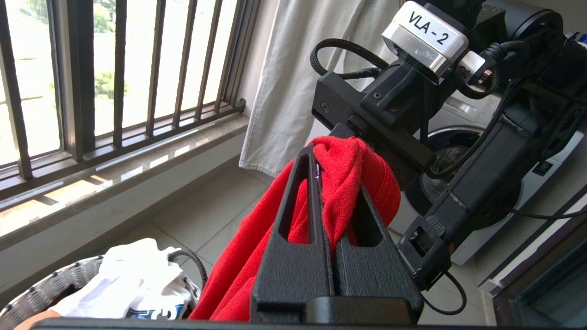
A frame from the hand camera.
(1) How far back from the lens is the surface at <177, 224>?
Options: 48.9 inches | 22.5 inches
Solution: 48.9 inches
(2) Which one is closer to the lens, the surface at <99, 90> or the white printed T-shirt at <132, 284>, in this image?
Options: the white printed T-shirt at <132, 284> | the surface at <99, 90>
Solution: the white printed T-shirt at <132, 284>
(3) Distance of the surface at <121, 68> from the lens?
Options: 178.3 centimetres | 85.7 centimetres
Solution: 85.7 centimetres
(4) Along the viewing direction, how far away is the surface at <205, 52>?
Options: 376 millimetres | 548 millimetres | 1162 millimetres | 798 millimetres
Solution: 1162 millimetres
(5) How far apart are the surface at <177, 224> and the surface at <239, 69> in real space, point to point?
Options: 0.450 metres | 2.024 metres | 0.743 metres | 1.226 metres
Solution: 0.743 metres
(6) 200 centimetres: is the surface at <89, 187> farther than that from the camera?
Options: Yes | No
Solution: No
